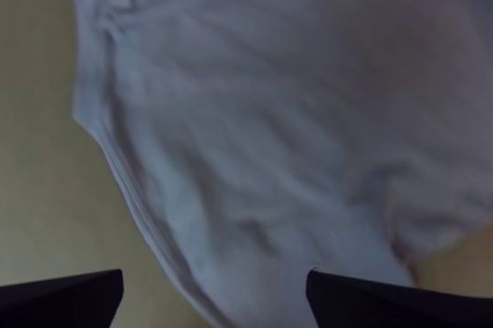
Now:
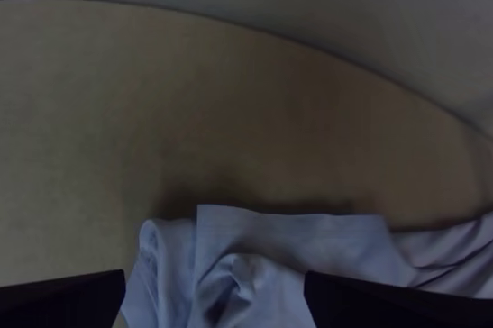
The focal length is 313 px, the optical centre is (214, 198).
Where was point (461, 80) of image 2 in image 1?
out of view
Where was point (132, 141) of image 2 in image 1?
out of view
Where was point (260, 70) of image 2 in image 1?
out of view
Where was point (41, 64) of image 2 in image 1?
out of view
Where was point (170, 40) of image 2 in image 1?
out of view
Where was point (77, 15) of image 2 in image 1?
out of view
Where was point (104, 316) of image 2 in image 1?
on the gripper
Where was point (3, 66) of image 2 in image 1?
out of view
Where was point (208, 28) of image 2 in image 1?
out of view
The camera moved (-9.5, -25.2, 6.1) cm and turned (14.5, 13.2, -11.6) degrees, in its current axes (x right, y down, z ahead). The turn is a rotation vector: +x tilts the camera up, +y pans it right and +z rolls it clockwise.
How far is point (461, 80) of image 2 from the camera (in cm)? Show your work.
Same point in image 1: out of view, so can't triangulate
Depth ≈ 32.5 cm
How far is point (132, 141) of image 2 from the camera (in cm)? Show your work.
Same point in image 1: out of view, so can't triangulate
Depth ≈ 20.3 cm
